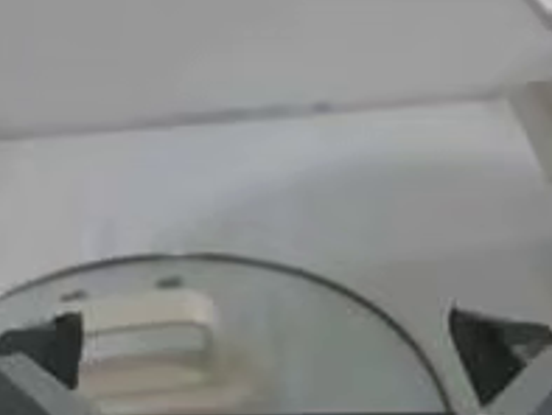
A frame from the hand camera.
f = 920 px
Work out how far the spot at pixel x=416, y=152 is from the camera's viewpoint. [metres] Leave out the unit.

0.654

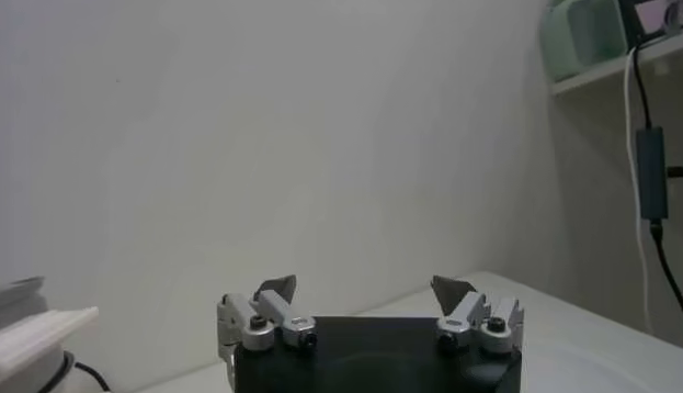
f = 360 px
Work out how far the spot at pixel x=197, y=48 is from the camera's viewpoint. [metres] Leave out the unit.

0.563

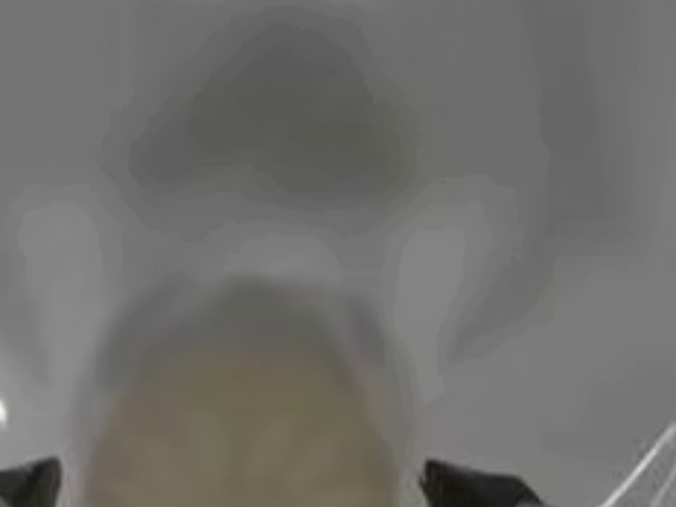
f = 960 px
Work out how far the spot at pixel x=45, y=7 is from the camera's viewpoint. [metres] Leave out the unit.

0.241

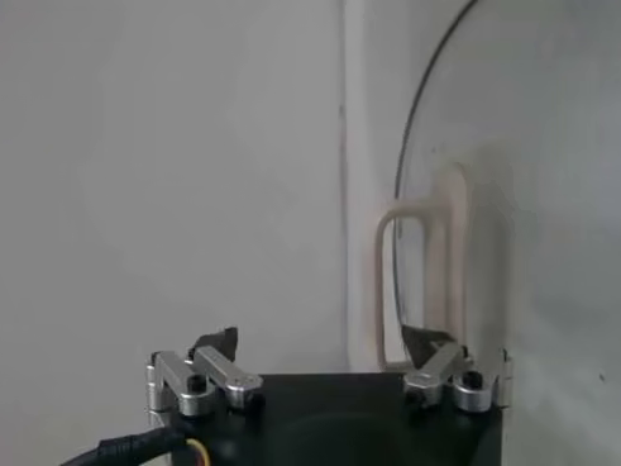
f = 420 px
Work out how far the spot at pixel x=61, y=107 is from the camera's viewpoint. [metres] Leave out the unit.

0.474

